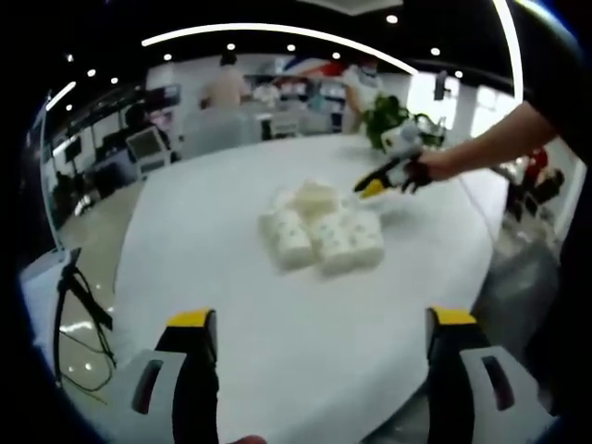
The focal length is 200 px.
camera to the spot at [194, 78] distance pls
1.996 m.
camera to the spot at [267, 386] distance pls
0.169 m.
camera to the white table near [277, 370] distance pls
0.187 m.
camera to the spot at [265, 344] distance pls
0.214 m.
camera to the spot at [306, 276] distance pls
0.312 m.
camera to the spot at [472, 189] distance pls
0.717 m.
